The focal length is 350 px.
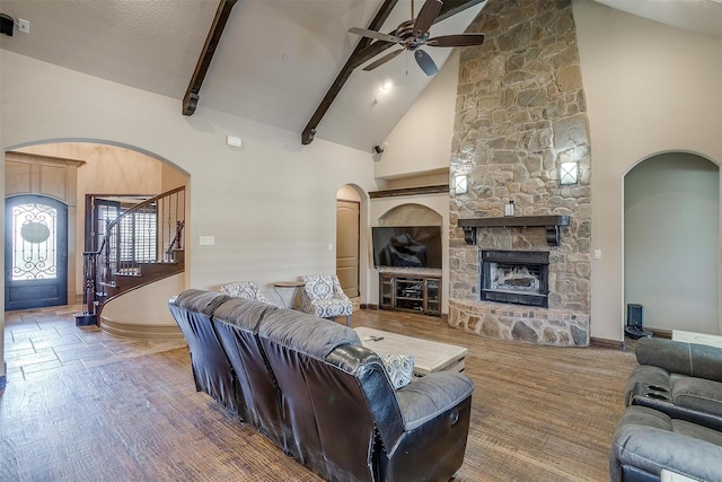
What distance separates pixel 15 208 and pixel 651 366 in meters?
9.88

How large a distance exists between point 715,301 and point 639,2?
3954 millimetres

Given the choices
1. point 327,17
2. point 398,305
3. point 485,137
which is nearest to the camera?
point 327,17

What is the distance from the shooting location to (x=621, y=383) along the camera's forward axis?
3.62 metres

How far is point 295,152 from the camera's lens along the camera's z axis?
6.19 m

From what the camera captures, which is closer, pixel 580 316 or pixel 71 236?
pixel 580 316

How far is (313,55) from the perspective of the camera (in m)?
5.09

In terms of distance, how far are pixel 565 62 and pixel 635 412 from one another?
4.91 m

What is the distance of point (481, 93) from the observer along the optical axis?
5836 mm

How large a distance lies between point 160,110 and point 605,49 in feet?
19.7

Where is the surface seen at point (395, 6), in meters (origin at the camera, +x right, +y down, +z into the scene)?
(0.48, -3.29, 4.97)

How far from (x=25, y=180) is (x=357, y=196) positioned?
652cm

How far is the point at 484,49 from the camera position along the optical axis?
5.82 m

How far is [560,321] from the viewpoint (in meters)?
4.91

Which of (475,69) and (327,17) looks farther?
(475,69)

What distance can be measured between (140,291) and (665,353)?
5.99 m

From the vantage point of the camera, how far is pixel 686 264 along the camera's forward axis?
16.4ft

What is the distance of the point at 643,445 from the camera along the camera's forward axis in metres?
1.30

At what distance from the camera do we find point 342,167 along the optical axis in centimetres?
698

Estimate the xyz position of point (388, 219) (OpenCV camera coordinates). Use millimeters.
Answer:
(579, -449, 7426)

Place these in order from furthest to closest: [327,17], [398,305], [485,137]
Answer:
[398,305] > [485,137] > [327,17]

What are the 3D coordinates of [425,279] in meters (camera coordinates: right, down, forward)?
(1.23, 0.73, 6.74)

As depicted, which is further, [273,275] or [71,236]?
[71,236]
